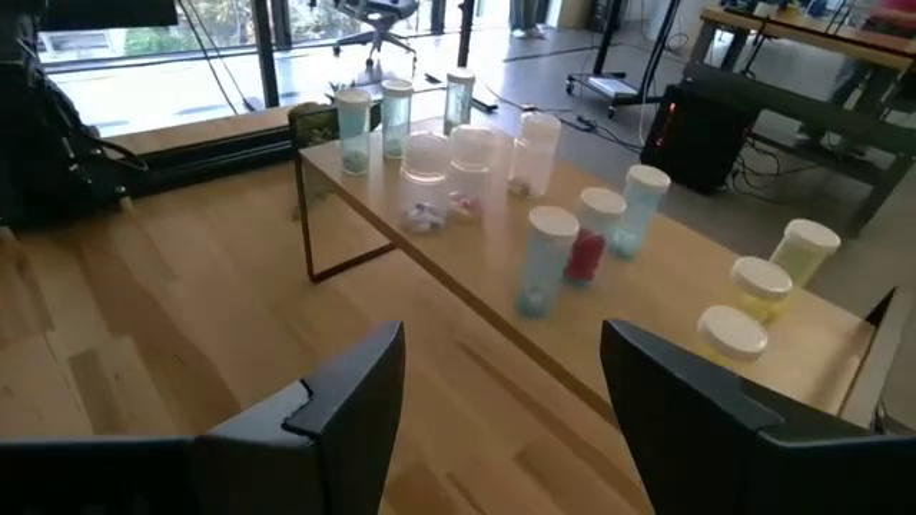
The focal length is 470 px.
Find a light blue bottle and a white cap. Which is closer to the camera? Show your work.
Light blue bottle: pixel (647, 179), depth: about 29.3 cm
White cap: pixel (730, 329), depth: about 25.3 cm
Comparison: 25.3 < 29.3
Closer: white cap
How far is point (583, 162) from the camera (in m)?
2.722
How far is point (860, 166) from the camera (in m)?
2.588
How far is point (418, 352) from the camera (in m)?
0.429
